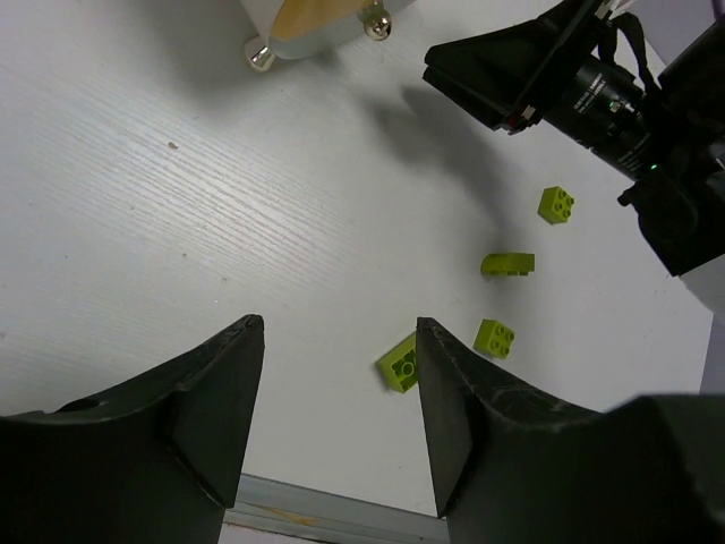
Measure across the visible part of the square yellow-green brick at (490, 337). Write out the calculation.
Actual span ≈ 3.8 cm
Edge pixels: (479, 333), (512, 345)
Apparent span = √((512 − 479)² + (345 − 333)²) = 35 px
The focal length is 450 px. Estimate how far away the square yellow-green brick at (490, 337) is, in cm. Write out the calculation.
Distance from the camera = focal length × actual span ÷ apparent span = 450 × 3.8 ÷ 35 = 48.9 cm
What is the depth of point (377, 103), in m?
0.411
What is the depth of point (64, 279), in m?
0.290
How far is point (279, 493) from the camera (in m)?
0.363
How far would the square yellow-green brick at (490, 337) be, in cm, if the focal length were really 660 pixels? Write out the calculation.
Distance from the camera = focal length × actual span ÷ apparent span = 660 × 3.8 ÷ 35 = 71.7 cm
